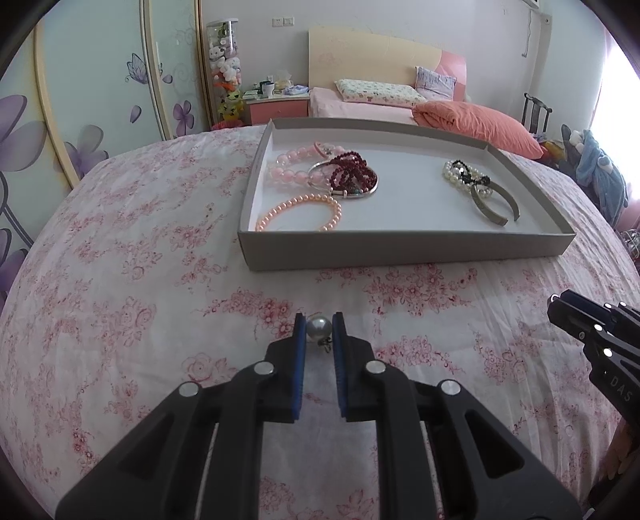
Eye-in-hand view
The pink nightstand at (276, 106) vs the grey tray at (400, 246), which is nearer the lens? grey tray
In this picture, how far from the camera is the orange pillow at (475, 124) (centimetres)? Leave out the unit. 87.8
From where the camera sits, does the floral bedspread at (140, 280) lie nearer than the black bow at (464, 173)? yes
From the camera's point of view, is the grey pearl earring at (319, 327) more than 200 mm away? no
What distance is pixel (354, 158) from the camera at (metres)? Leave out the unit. 0.226
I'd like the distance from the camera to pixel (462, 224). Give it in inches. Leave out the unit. 7.7
